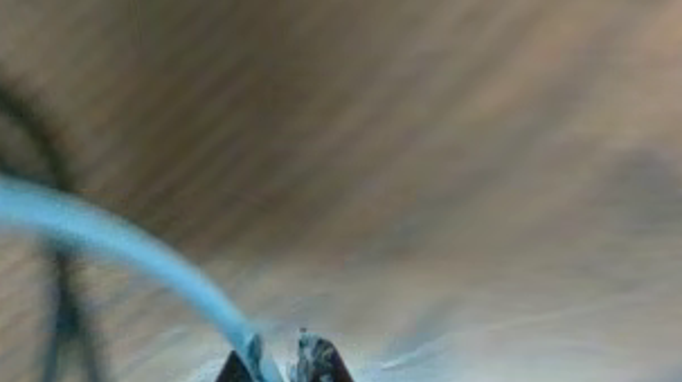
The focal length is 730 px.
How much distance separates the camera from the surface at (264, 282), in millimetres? Looks like 164 mm.
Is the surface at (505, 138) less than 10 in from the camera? yes
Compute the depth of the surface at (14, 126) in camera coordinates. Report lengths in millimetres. The depth is 163 mm.
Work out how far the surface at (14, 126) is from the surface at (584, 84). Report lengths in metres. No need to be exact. They're about 0.13 m apart.
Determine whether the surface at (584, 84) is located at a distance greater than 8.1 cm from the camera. yes
